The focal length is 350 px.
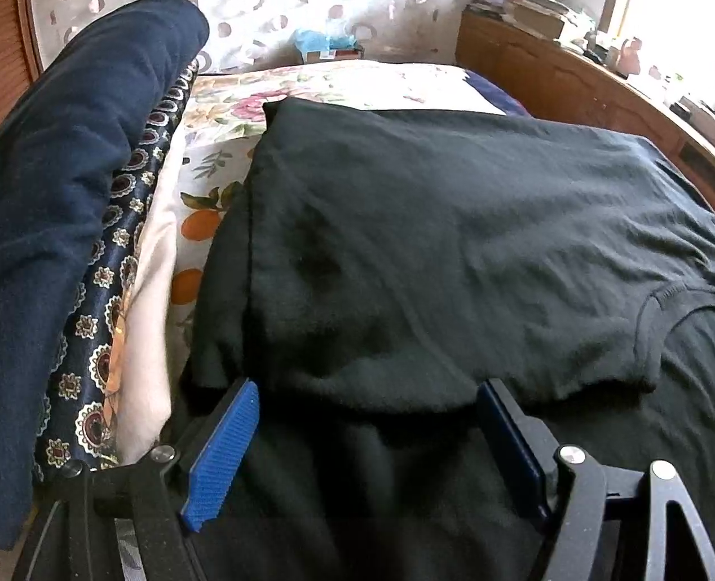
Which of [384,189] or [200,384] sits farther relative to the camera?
[384,189]

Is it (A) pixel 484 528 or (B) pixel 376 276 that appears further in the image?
(B) pixel 376 276

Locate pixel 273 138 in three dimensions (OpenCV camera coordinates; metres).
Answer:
(-0.049, -0.088, 0.186)

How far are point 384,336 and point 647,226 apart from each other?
0.734 feet

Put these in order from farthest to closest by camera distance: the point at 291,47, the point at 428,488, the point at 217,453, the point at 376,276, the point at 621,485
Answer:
the point at 291,47 > the point at 376,276 > the point at 428,488 > the point at 217,453 > the point at 621,485

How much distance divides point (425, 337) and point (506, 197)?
0.101 meters

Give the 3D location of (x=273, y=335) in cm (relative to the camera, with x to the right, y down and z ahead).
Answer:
(-2.9, 1.5, 11.7)

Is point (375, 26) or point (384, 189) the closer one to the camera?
point (384, 189)

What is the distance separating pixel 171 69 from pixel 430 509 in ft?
0.769

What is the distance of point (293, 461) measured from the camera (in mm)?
105

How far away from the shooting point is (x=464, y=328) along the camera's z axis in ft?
0.421

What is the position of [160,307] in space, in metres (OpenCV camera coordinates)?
(-0.082, 0.006, 0.130)

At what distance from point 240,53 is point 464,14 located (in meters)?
1.316

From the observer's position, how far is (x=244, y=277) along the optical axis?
0.430 ft

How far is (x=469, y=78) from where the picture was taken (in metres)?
1.123

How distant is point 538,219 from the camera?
17.0 cm

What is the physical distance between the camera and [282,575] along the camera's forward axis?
0.080 m

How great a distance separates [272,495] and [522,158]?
0.776 ft

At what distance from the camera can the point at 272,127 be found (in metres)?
0.193

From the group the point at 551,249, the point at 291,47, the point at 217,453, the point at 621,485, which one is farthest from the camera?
the point at 291,47

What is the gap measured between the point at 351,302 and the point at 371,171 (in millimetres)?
79

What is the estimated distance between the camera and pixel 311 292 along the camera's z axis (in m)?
0.129

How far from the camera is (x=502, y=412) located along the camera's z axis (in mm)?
88
